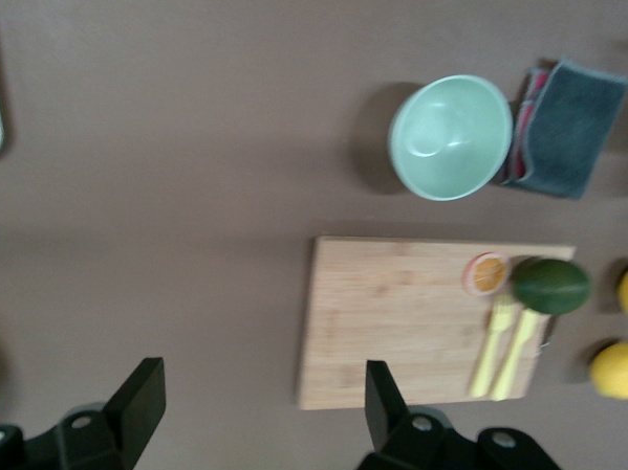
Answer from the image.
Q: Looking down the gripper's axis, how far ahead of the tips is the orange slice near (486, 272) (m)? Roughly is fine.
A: roughly 0.32 metres
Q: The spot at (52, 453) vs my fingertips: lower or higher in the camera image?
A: lower
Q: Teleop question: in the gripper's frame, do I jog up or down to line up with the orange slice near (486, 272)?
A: down
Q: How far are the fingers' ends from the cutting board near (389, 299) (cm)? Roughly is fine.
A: roughly 35 centimetres
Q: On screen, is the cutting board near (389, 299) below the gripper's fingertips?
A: no
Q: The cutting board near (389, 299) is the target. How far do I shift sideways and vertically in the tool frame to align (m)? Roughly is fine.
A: right by 0.13 metres, then down by 0.06 metres
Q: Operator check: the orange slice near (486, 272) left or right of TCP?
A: right
